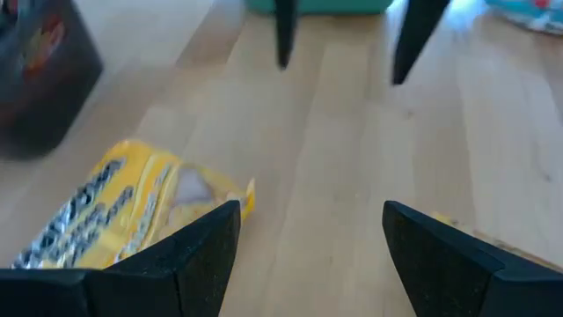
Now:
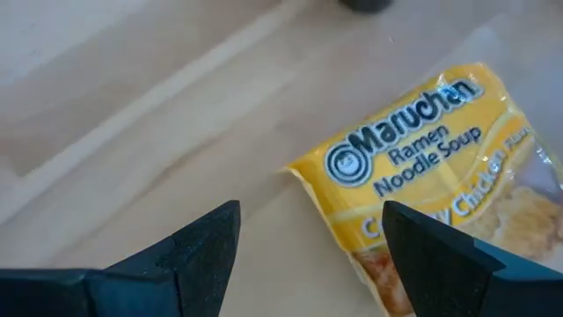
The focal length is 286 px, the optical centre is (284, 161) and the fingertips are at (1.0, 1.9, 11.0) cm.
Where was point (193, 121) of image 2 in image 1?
out of view
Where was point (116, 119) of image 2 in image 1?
out of view
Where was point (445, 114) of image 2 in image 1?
[98, 193]
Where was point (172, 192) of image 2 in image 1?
out of view
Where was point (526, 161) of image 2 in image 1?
[176, 186]
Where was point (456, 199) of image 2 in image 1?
[119, 252]
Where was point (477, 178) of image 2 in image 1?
[136, 224]
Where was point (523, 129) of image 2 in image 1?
[167, 164]
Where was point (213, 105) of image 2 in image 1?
out of view
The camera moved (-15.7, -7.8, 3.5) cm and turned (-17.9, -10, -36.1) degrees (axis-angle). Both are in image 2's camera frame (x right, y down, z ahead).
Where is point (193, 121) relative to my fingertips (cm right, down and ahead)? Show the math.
Match in image 1: out of view, so can't triangulate
Depth ~ 17.0 cm
Right of the camera = (x - centre x) * depth / focal length = (193 - 284) * 17.0 / 286 = -5.4 cm
Down from the camera = (y - centre y) * depth / focal length = (121 - 161) * 17.0 / 286 = -2.4 cm
From the fingertips = (right, down, depth) - fingertips = (-5.4, -2.4, 17.0) - (1.0, 1.9, 11.0) = (-6.4, -4.3, 6.0) cm
Would closing now pinch that exact spot? no
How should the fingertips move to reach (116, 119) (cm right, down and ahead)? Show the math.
Match in image 1: out of view, so can't triangulate
Depth ~ 16.3 cm
Right of the camera = (x - centre x) * depth / focal length = (116 - 284) * 16.3 / 286 = -9.6 cm
Down from the camera = (y - centre y) * depth / focal length = (119 - 161) * 16.3 / 286 = -2.4 cm
From the fingertips = (right, down, depth) - fingertips = (-9.6, -2.4, 16.3) - (1.0, 1.9, 11.0) = (-10.6, -4.3, 5.3) cm
Would closing now pinch that exact spot? no
